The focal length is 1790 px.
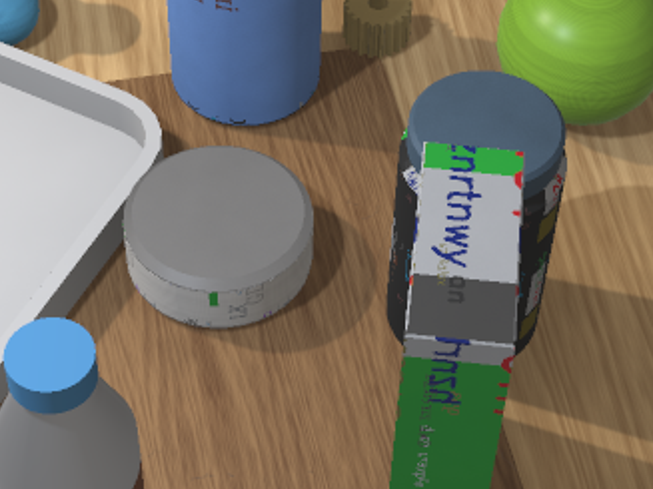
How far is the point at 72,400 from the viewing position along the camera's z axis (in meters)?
0.59

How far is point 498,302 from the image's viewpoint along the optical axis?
607mm

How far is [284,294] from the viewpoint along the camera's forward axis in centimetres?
80.2

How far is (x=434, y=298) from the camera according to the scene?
607mm

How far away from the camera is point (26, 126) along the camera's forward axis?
34.42 inches

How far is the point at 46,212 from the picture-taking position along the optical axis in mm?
841

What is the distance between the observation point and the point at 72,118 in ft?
2.88

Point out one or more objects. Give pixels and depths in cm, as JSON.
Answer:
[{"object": "box", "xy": [454, 356], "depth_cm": 60.3}]
